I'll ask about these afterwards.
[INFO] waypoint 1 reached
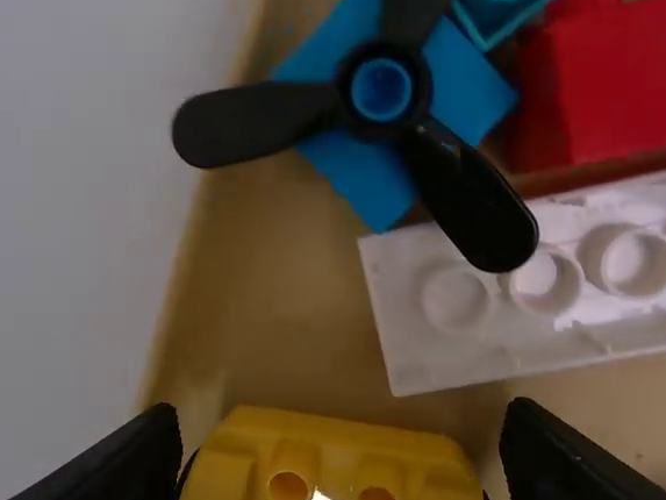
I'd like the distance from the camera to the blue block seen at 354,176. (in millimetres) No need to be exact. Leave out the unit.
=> 78
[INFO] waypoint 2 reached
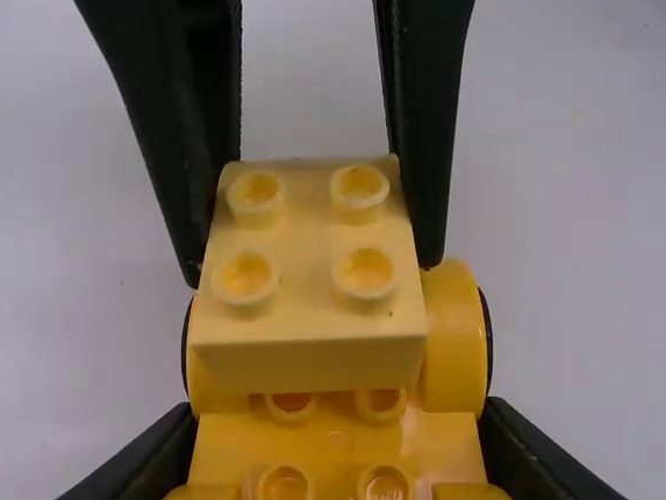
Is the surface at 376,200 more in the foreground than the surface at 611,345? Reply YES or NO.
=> YES
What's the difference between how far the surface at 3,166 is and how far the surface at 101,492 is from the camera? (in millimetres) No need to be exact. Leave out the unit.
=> 110
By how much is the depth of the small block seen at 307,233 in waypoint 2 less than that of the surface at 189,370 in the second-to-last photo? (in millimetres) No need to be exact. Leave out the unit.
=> 36
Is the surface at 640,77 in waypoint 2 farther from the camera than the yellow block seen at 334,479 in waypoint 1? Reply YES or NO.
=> YES
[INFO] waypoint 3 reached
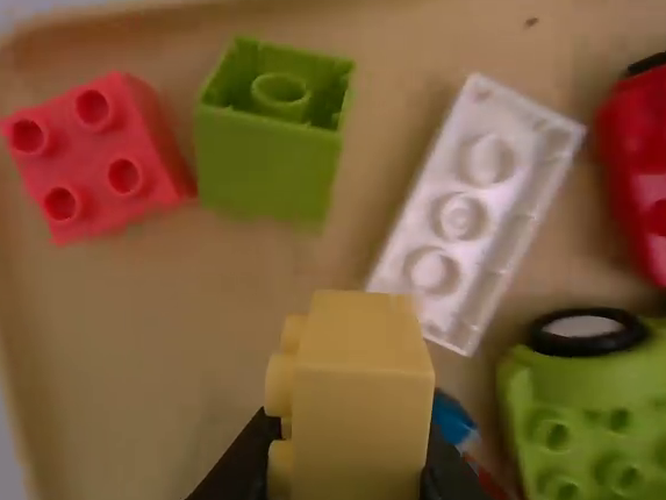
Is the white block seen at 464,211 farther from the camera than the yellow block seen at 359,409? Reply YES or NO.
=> YES
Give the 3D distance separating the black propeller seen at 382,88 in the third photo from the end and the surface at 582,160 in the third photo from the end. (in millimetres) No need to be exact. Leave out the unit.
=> 30
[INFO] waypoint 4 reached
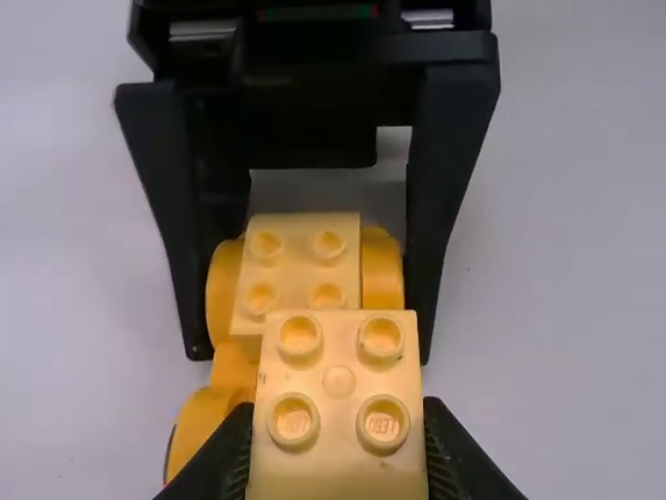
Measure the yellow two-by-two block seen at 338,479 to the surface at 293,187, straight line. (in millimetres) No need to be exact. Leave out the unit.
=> 131
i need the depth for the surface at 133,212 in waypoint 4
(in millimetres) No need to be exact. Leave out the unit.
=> 187
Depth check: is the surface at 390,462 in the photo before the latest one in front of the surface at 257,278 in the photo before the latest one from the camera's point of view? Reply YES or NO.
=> YES
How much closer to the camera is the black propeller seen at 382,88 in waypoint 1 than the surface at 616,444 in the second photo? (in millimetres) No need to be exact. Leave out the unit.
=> 29
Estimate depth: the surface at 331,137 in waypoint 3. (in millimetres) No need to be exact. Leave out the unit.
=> 94
